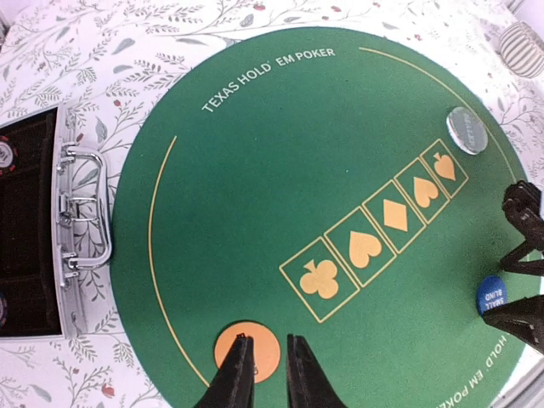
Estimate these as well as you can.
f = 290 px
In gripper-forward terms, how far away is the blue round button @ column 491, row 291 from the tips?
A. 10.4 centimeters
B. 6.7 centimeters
A
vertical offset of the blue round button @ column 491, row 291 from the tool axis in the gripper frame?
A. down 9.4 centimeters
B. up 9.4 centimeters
A
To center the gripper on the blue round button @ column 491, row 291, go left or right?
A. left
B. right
B
